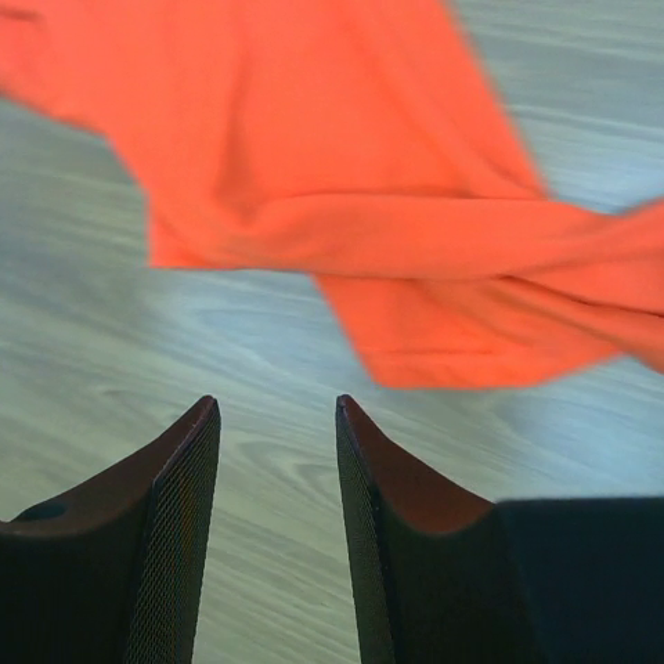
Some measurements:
Q1. How far is the cloth at pixel column 328, row 139 beyond where the jaws currently end, along the gripper axis, in millimetres?
A1. 150 mm

Q2. I'm aiming for the cloth at pixel column 328, row 139: left or right from here?
A2. Right

